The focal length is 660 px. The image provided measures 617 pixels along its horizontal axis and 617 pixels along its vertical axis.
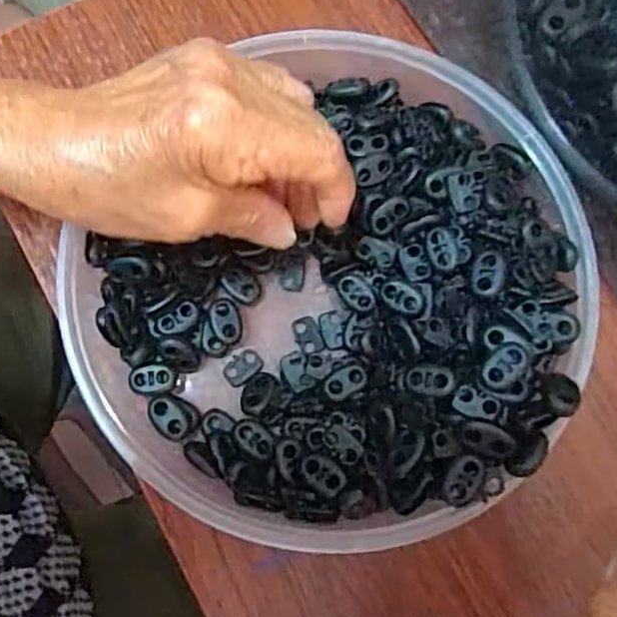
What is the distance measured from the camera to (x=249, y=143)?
21.2 cm

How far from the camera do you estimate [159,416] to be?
0.945 ft

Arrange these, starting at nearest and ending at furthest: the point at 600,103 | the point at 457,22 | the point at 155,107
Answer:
the point at 155,107 → the point at 600,103 → the point at 457,22

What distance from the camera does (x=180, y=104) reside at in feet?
0.680

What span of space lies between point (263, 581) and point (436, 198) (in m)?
0.190

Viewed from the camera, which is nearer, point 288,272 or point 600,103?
point 600,103

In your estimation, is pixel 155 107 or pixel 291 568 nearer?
pixel 155 107

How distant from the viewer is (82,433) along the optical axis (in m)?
0.674

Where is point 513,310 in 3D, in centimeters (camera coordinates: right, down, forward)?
(8.6, 0.1, 28.3)

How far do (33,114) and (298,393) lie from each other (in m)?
0.158

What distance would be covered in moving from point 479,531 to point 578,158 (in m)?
0.175

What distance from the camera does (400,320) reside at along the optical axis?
0.965 ft

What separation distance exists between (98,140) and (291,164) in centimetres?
6.5

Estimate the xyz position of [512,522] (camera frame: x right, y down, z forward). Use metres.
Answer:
(0.093, 0.098, 0.309)

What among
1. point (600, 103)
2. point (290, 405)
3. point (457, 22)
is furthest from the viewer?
point (457, 22)

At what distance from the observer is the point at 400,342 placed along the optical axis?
0.966ft

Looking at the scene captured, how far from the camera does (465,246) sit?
0.292 meters

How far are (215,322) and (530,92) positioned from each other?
177 mm

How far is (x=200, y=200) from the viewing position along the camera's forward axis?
0.225 meters

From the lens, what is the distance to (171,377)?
0.958 ft

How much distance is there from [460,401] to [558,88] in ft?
0.452

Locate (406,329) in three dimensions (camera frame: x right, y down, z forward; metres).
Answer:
(0.043, 0.009, 0.293)
